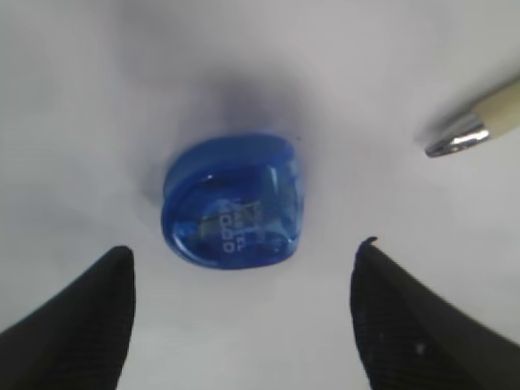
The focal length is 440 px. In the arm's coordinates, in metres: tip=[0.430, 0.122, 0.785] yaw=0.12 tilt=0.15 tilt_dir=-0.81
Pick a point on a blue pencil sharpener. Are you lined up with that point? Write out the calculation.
Blue pencil sharpener: at (236, 198)
Spot straight below the gripper: (243, 268)
Error right in the picture ~ -0.002 m
Error up in the picture ~ 0.022 m
Picture right, in the arm's axes = (cos(yaw), sin(yaw)) = (cos(0.12), sin(0.12)) = (0.993, 0.120)
Picture up, in the arm's axes = (-sin(yaw), cos(yaw)) = (-0.120, 0.993)
Move = error right * picture right + error up * picture up = -0.002 * (0.993, 0.120) + 0.022 * (-0.120, 0.993) = (-0.005, 0.022) m
Target = tip + move = (0.430, 0.122) + (-0.005, 0.022) = (0.425, 0.144) m
Length of the move = sqrt((-0.005)**2 + 0.022**2) = 0.023 m
Lined up (within 0.02 m)? 0.023 >= 0.02, so no
